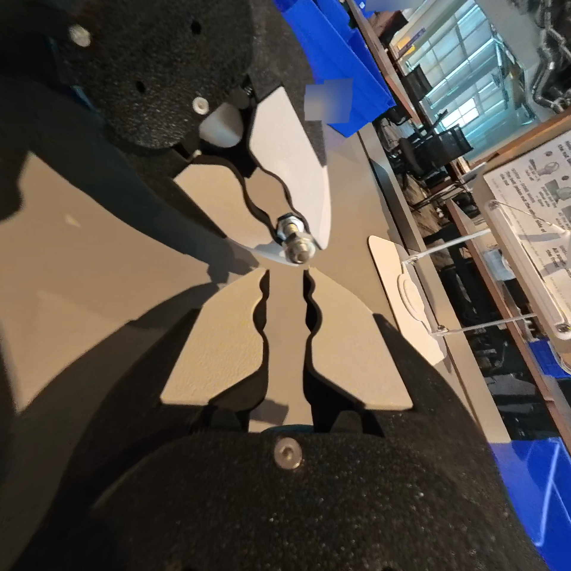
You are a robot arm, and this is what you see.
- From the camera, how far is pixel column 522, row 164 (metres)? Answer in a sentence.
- Pixel column 522, row 164 appears at a camera distance of 0.356m.
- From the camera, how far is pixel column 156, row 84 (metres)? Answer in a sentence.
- Pixel column 156, row 84 appears at a camera distance of 0.095m.
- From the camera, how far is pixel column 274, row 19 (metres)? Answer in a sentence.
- Pixel column 274, row 19 appears at a camera distance of 0.092m.
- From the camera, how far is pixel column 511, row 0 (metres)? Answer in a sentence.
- Pixel column 511, row 0 appears at a camera distance of 4.554m.
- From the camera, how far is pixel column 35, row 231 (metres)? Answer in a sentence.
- Pixel column 35, row 231 appears at a camera distance of 0.122m.
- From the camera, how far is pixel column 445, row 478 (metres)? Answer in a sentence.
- Pixel column 445, row 478 appears at a camera distance of 0.050m.
